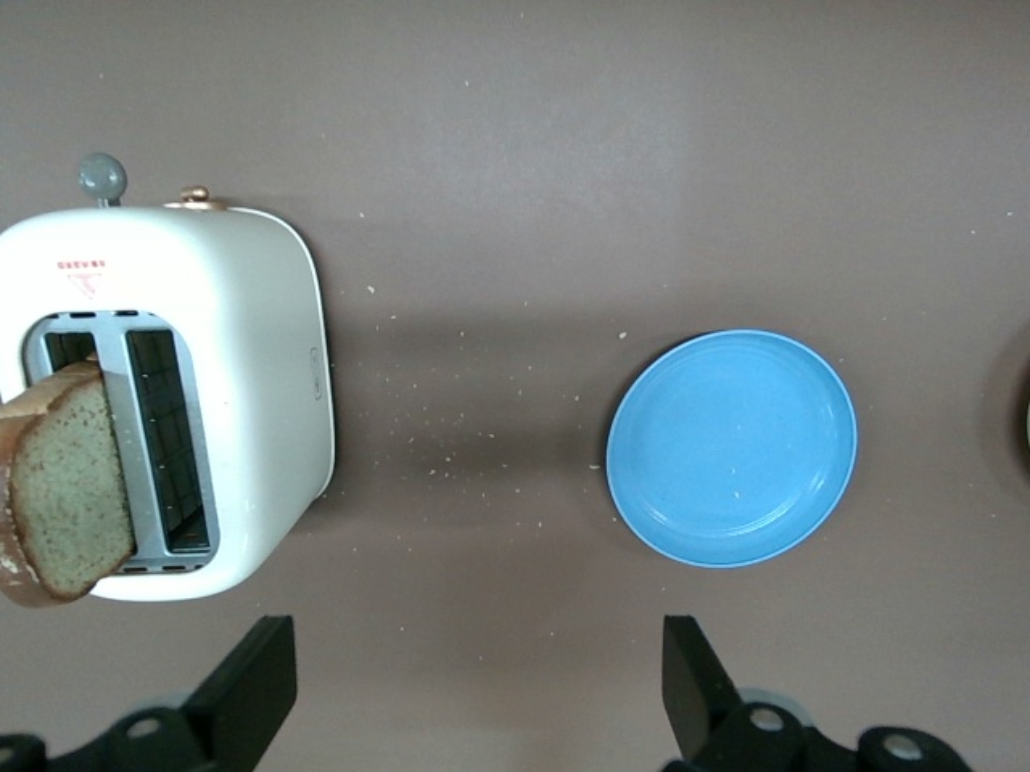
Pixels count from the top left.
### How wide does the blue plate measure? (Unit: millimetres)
approx. 198 millimetres

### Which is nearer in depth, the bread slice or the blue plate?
the bread slice

